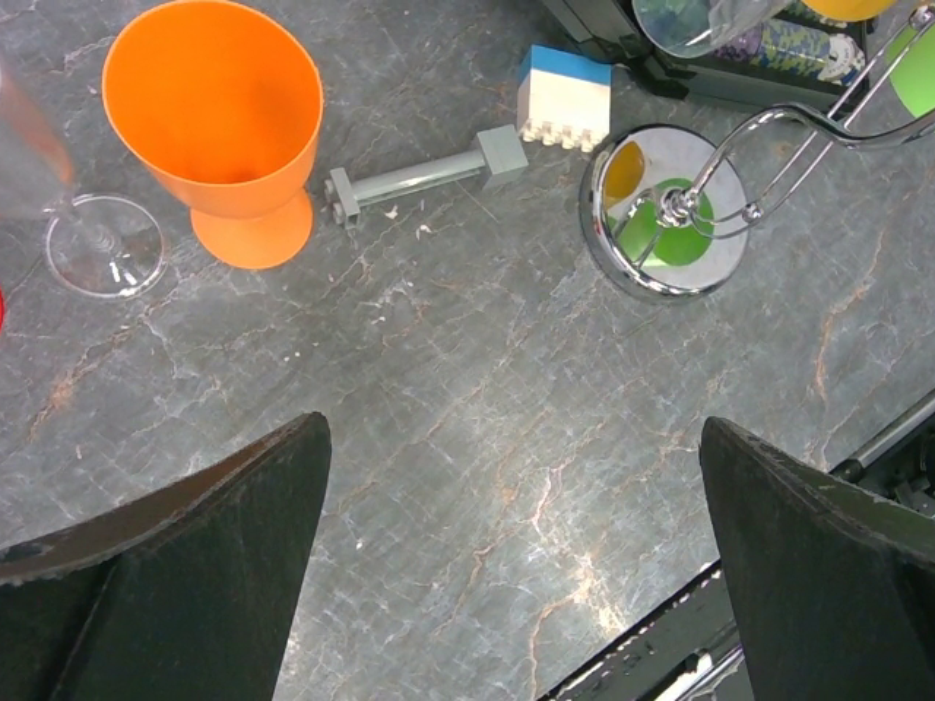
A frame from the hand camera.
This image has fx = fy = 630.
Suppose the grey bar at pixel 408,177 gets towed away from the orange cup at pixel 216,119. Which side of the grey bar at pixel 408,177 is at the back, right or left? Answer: left
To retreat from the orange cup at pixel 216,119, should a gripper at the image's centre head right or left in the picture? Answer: right
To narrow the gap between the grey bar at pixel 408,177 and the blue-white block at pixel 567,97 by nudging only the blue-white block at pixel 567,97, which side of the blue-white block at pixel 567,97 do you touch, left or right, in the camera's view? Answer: right
